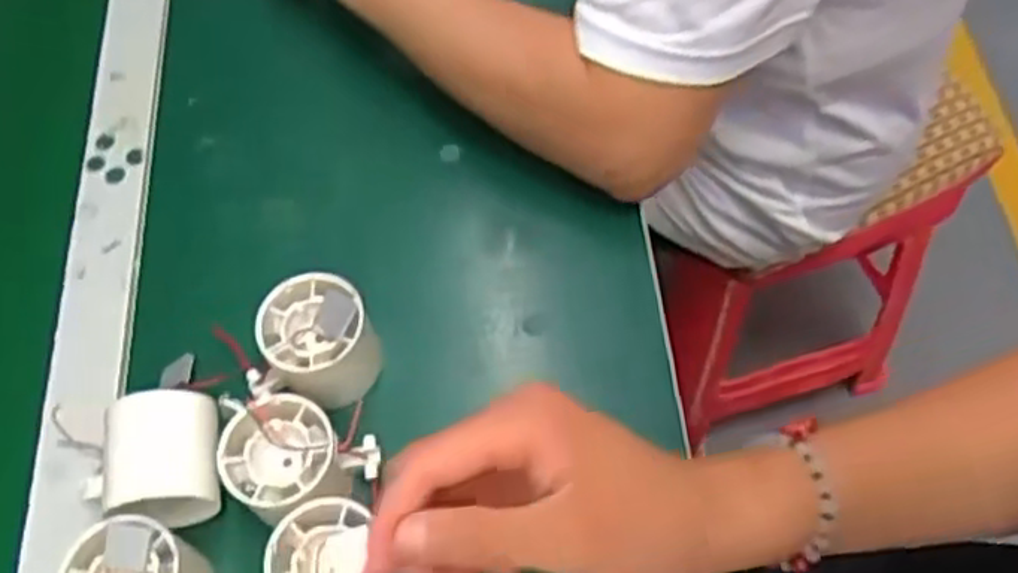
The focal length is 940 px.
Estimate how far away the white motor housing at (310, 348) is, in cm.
49.3
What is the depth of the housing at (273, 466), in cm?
45.8
